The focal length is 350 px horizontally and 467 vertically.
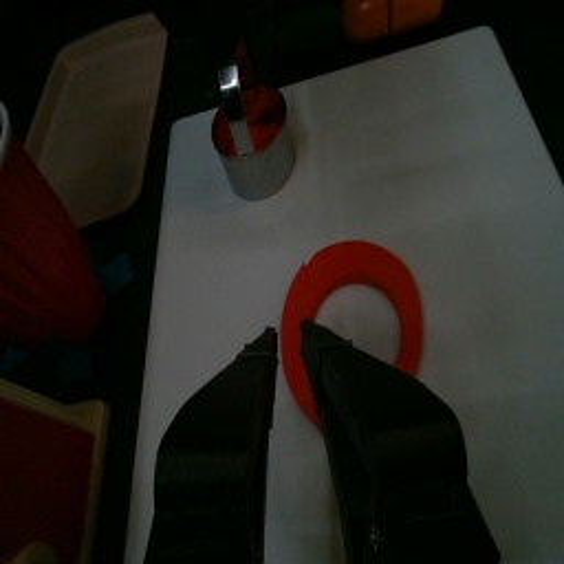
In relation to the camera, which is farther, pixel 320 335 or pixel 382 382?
pixel 320 335

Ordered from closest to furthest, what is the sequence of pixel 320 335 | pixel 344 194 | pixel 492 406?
pixel 320 335
pixel 492 406
pixel 344 194

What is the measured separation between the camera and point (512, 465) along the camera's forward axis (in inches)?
6.36

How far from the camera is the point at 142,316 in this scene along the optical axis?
253mm

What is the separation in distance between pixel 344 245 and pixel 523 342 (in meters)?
0.10

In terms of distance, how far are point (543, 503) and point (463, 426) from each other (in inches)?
1.51

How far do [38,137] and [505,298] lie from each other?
44.3 centimetres

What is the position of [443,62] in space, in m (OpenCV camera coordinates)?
(0.123, -0.130, 0.263)

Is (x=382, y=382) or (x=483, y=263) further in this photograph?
(x=483, y=263)

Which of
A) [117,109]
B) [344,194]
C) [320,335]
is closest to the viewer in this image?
[320,335]

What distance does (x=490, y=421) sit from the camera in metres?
0.17

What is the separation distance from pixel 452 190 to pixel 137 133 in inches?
11.08

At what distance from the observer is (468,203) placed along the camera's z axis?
0.21m

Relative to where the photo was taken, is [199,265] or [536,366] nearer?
[536,366]

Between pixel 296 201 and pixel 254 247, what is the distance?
4.0 cm

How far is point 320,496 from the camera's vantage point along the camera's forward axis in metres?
0.18

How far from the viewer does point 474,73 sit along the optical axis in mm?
251

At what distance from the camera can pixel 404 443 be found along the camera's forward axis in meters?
0.07

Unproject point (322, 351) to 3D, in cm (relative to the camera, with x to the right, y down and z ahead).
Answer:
(1.3, 1.6, 11.3)

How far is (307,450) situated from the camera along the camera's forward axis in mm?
191

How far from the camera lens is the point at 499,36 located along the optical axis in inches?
10.30

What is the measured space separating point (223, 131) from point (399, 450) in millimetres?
220

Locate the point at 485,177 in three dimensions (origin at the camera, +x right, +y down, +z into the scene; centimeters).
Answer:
(12.9, -5.2, 21.7)
